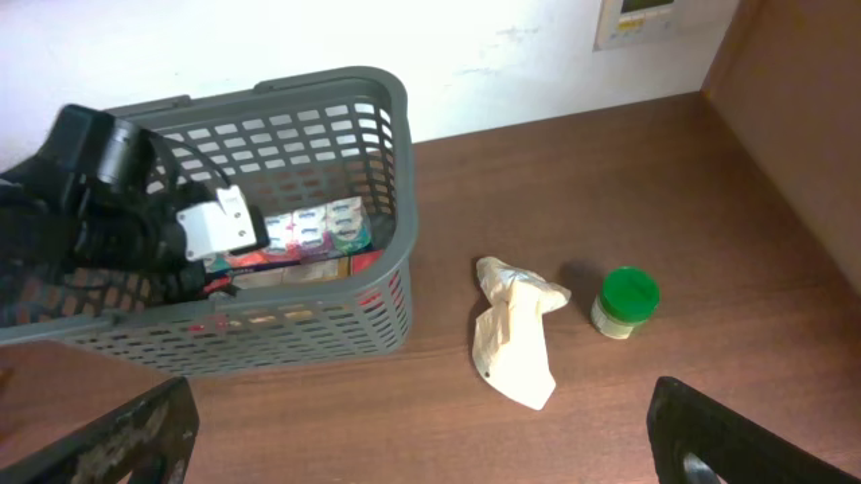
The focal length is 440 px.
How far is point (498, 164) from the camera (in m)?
0.777
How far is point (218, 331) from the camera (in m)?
0.417
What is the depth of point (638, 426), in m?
0.518
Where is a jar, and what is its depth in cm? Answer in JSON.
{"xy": [626, 301], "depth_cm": 51.9}
